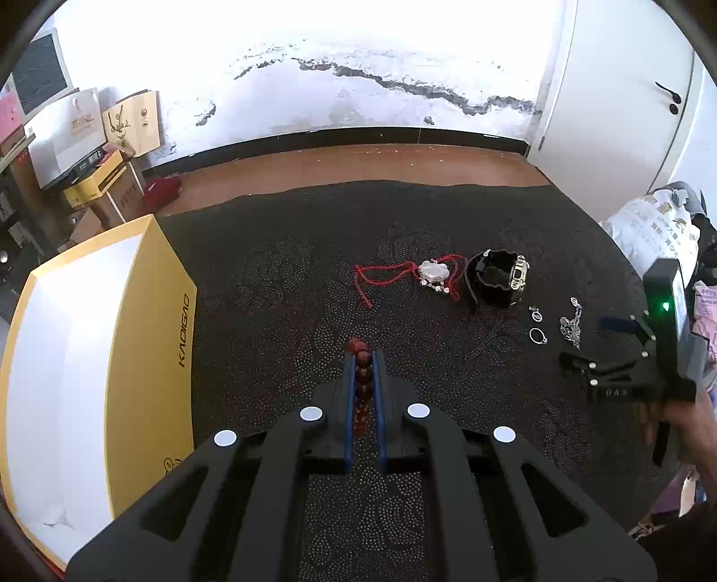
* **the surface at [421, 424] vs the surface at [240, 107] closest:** surface at [421, 424]
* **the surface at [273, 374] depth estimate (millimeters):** 220
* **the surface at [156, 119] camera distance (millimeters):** 905
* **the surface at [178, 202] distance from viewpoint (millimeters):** 1112
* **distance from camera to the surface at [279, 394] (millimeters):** 210
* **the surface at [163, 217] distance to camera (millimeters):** 348
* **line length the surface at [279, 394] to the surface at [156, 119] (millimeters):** 1533
